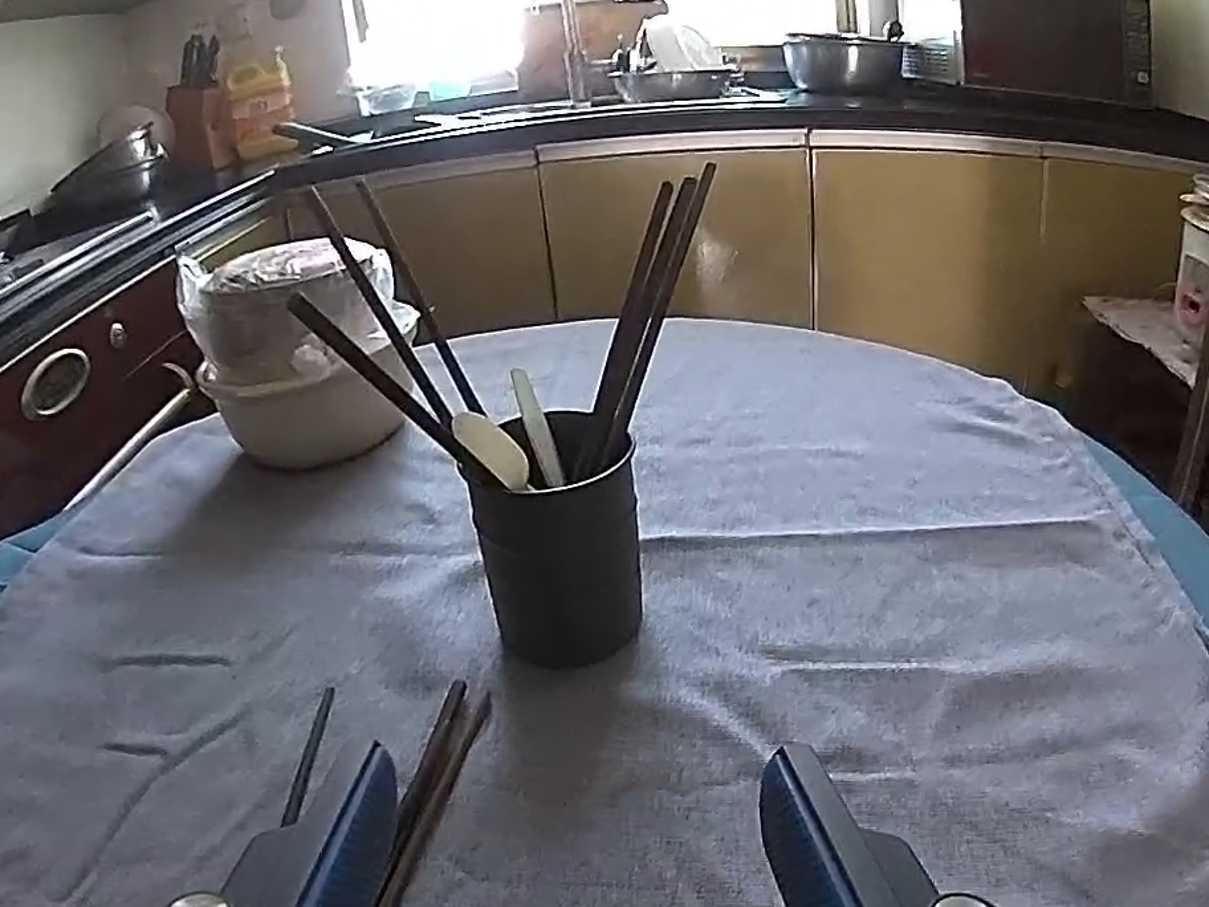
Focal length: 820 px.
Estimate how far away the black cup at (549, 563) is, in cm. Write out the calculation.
Real size ≈ 7.2 cm
Edges: (487, 577), (639, 544)
Size in the image = √((639 − 487)² + (577 − 544)²) = 156 px
Distance = focal length × real size ÷ size in the image = 820 × 7.2 ÷ 156 = 37.8 cm
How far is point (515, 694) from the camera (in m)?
0.383
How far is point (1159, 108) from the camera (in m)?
1.137
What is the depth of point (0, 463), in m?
0.587
